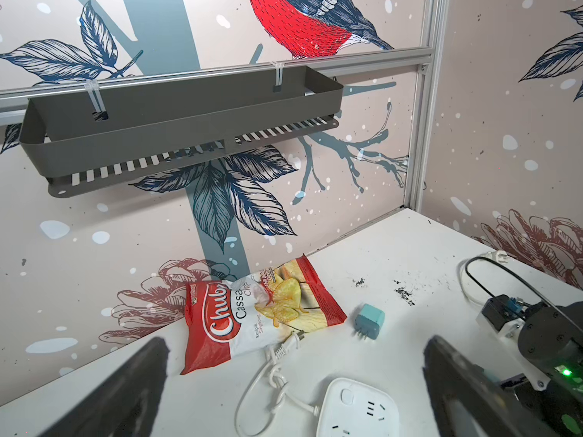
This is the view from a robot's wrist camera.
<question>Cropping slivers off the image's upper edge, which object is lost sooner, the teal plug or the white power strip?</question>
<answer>the teal plug</answer>
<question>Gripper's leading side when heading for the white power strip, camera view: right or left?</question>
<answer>right</answer>
